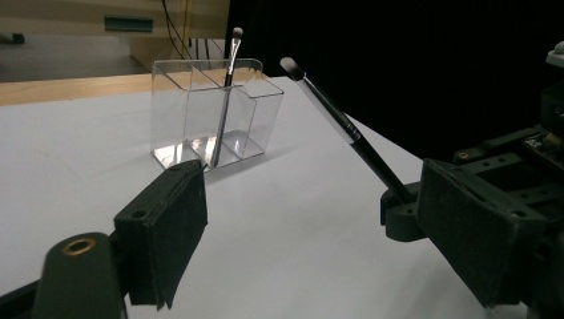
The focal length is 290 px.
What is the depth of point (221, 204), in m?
0.282
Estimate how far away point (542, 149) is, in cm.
17.2
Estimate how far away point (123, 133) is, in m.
0.325
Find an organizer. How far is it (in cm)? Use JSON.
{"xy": [193, 100], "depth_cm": 24.2}
